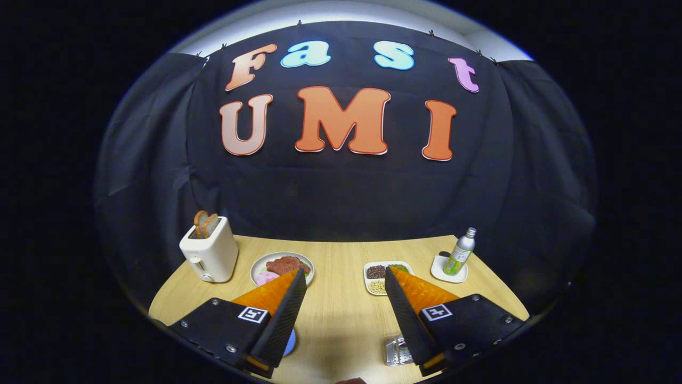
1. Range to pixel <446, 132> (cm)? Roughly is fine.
58 centimeters, roughly.
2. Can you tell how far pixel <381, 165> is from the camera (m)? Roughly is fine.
It's 0.65 meters away.
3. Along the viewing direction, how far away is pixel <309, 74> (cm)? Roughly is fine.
About 52 centimeters.
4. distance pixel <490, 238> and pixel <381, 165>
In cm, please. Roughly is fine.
I'd say 84 centimeters.
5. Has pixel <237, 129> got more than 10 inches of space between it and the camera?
Yep
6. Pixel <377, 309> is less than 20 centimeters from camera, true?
Nope
